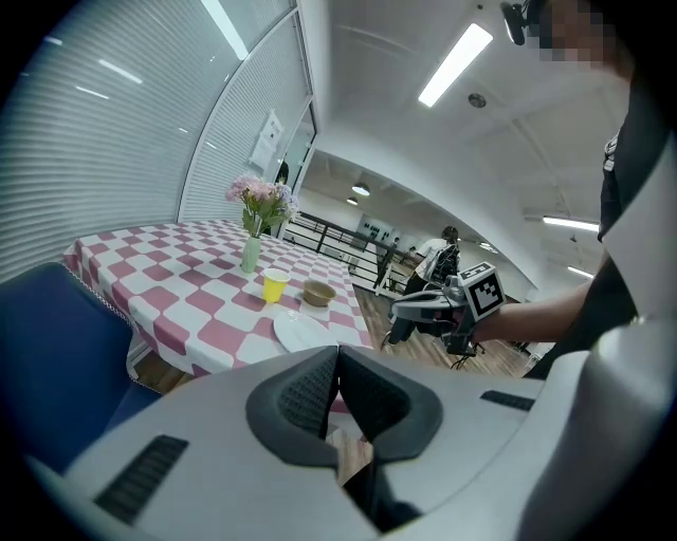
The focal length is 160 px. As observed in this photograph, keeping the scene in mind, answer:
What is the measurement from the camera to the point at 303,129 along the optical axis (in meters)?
1.877

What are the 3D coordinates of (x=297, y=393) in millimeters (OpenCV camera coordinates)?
(-21, 61, 64)

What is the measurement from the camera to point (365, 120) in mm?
2449

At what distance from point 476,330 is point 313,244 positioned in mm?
3371

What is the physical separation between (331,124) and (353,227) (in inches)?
104.84

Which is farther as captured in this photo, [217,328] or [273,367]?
[217,328]

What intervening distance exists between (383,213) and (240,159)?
387.1 cm

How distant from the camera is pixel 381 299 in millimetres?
3463

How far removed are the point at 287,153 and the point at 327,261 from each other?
171.1 centimetres

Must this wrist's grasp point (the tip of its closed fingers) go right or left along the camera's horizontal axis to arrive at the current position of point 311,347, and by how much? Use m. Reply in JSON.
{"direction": "left", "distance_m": 0.076}

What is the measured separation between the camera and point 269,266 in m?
0.647

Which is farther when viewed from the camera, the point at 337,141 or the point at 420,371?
the point at 337,141

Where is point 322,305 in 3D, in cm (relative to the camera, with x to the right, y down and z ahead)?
(-6.6, 12.5, 51.1)

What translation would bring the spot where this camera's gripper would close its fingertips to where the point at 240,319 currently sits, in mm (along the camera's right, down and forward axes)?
(-235, 63, 203)

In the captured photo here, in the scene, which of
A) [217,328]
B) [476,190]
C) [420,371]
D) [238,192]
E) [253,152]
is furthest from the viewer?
[476,190]

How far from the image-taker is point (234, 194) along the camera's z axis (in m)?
0.361

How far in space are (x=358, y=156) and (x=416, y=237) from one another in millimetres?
2827

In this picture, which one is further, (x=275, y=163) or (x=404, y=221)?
(x=404, y=221)

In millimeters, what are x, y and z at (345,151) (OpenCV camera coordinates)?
(56, -2216, 2638)

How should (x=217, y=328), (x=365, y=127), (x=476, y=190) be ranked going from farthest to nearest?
(x=476, y=190), (x=365, y=127), (x=217, y=328)

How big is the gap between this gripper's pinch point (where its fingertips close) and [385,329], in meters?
2.417

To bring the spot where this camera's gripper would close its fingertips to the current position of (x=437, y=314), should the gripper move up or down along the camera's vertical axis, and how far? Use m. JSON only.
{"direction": "down", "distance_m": 0.026}

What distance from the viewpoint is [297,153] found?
84.30 inches

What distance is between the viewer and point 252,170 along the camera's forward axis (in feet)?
3.959

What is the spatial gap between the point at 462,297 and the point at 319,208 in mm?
4524

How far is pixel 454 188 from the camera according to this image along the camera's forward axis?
2844 millimetres

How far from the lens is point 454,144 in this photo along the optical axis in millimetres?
2532
